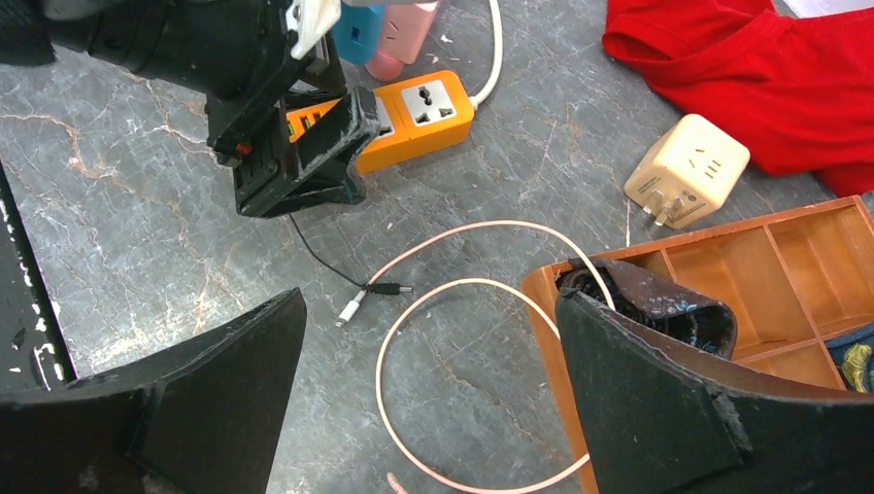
Swinging the camera left or right would put the plug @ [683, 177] closer to the centre of view. Which is it?
right
Moving the plug only sideways to close the gap with the pink power strip, does it go left or right?
left
